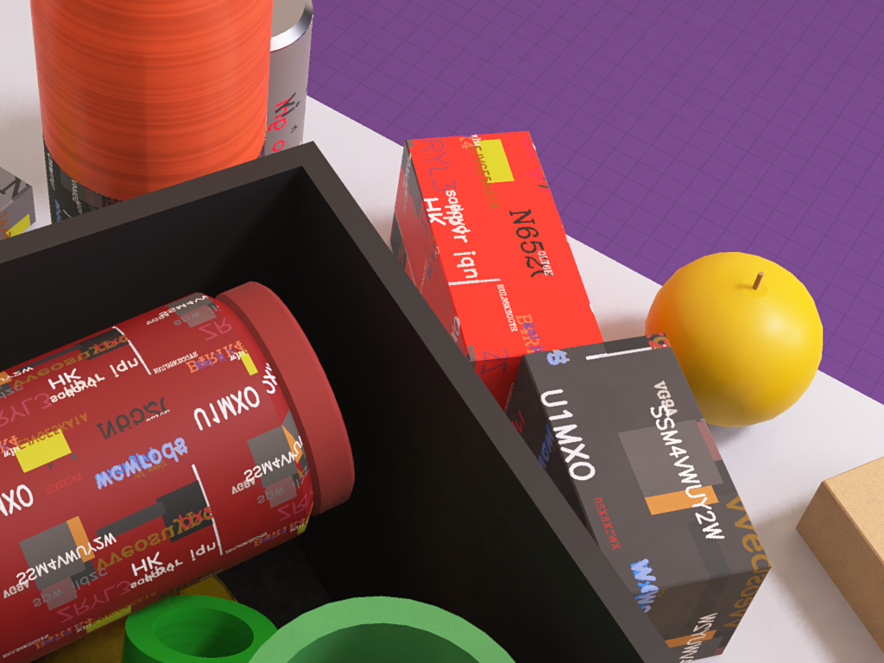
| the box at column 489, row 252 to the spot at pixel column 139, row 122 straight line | 203 mm |
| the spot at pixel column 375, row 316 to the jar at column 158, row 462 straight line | 98 mm |
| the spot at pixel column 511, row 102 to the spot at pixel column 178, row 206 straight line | 1481 mm |
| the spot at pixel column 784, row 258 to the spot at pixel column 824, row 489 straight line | 1193 mm |
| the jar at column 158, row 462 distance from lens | 471 mm |
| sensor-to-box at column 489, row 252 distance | 730 mm |
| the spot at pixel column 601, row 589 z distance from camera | 459 mm |
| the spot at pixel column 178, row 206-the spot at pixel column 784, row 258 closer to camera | the spot at pixel column 178, row 206 |
